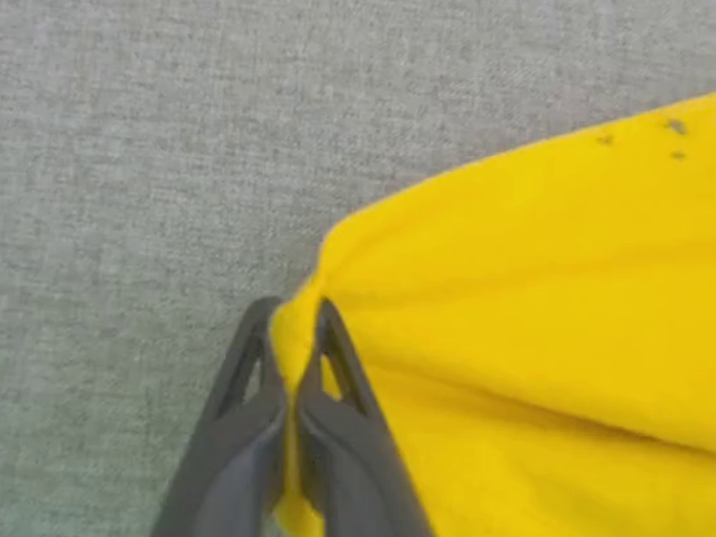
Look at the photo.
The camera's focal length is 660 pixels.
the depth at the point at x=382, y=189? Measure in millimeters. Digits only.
128
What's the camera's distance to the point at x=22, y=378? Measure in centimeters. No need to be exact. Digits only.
11
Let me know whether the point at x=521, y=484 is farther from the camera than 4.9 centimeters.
Yes.
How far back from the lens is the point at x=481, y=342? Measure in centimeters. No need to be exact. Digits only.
12
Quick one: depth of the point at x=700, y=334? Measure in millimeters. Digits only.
135
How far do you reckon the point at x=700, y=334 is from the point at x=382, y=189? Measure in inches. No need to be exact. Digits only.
3
